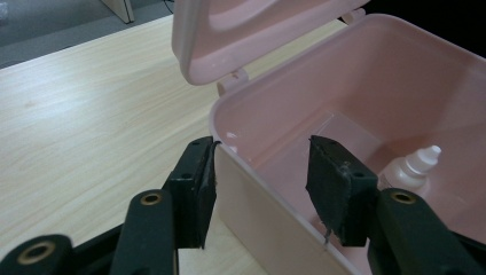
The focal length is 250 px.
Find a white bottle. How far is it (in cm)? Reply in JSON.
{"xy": [404, 174], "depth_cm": 20.8}
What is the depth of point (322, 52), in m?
0.205
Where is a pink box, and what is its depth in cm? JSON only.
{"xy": [382, 89], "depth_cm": 26.6}
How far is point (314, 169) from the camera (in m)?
0.095
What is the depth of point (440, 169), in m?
0.250
